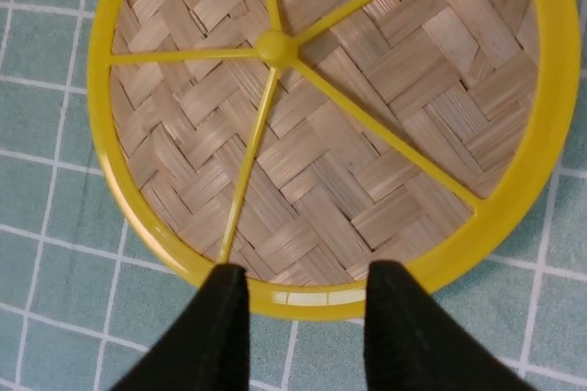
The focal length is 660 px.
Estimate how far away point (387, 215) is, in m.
0.266
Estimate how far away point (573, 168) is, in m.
0.266
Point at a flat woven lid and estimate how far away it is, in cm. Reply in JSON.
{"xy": [308, 88], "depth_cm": 27.5}
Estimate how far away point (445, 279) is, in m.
0.260
